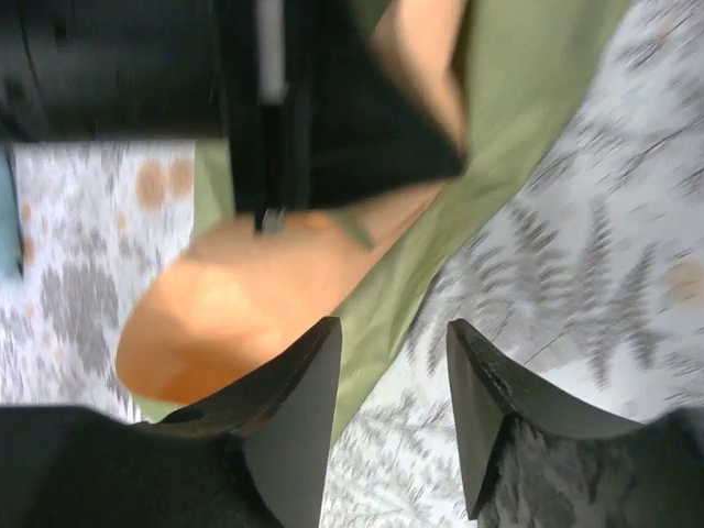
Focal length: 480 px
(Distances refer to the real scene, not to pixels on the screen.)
Question: Find the distance between point (237, 45) and point (55, 375).
Answer: Approximately 489 millimetres.

Question: What distance is point (503, 369) from the camera at?
Answer: Maybe 97 millimetres.

Question: Find which of point (389, 145) and point (55, 375) lies farther from the camera.
Answer: Point (55, 375) is the farther one.

Question: Any idea how far point (389, 145) is from point (503, 369)?
Answer: The distance is about 121 millimetres.

